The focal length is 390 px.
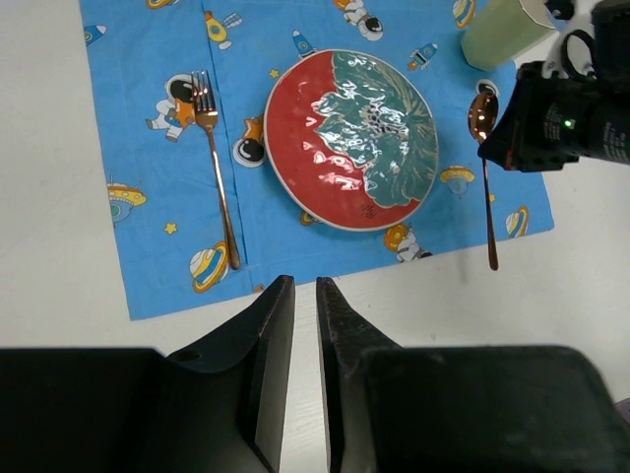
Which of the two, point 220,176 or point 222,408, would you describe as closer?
point 222,408

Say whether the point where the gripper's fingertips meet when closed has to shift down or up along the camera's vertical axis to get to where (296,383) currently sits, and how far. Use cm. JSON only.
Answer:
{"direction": "down", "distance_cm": 13.6}

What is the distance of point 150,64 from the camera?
1.331 ft

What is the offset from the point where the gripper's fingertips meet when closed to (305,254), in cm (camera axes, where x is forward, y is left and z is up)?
(28.3, 0.8, 0.2)

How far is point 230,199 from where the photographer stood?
16.33 inches

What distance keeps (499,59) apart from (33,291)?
0.602m

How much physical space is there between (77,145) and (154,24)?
157mm

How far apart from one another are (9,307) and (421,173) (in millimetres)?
446

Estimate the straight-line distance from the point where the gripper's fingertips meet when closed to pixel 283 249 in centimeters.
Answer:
27.7

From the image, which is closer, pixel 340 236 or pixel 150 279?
pixel 150 279

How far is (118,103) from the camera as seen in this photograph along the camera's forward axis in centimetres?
39.1

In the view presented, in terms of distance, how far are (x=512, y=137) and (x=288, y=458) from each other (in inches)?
15.45

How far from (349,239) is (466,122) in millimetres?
242

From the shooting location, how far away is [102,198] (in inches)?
14.84

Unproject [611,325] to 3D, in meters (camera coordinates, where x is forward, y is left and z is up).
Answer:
(0.562, -0.434, -0.124)

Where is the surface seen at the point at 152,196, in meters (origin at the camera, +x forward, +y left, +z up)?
(0.391, 0.169, 0.046)

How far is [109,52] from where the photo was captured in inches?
15.55

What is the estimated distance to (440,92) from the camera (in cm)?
51.6

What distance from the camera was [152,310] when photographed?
378 mm

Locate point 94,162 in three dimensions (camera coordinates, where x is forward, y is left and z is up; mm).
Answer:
(378, 222, 79)

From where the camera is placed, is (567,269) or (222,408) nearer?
(222,408)

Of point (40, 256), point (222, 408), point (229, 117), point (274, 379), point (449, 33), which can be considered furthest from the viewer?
point (449, 33)

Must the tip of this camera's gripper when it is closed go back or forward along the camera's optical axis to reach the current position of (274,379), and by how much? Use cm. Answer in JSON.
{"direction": "back", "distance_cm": 5.5}

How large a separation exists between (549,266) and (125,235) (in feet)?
1.786

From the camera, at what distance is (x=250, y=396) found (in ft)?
0.214

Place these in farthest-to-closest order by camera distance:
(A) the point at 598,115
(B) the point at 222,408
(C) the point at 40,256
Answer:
(C) the point at 40,256 > (A) the point at 598,115 > (B) the point at 222,408

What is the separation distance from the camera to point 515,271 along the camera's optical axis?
1.706 ft
